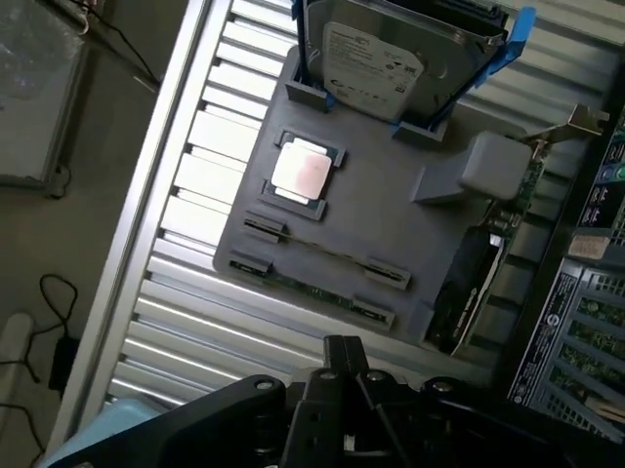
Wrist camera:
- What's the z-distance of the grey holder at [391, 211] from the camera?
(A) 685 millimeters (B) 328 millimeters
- B
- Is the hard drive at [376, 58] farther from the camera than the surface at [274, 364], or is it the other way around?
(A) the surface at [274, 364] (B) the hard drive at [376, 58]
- A
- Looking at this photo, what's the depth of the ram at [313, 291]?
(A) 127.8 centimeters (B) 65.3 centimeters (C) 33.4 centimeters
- C
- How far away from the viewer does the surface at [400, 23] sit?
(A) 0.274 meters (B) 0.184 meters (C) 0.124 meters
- B
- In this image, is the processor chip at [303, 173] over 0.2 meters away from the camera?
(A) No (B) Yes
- B
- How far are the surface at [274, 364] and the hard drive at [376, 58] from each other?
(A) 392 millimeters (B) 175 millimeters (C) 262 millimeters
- C
